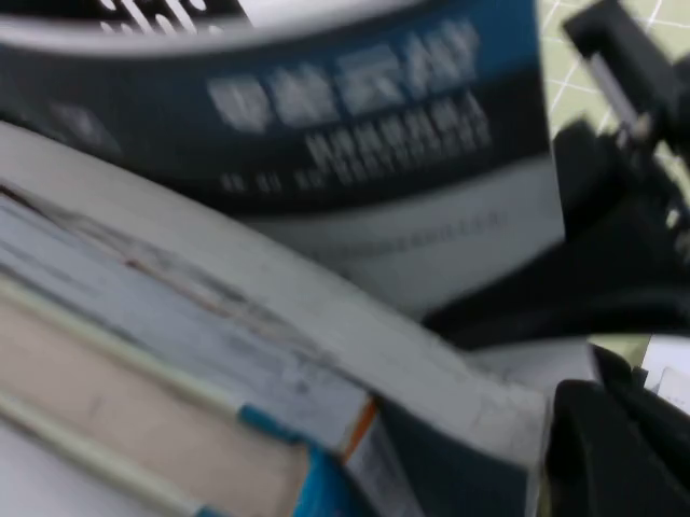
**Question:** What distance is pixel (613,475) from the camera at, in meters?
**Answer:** 0.083m.

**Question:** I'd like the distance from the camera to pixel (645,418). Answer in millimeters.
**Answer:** 99mm.

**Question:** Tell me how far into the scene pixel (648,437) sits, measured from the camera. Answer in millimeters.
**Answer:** 94mm.

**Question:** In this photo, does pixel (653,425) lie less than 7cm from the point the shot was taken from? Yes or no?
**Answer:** No.

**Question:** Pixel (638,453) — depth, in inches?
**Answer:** 3.5in.

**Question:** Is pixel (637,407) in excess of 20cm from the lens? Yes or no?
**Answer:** No.

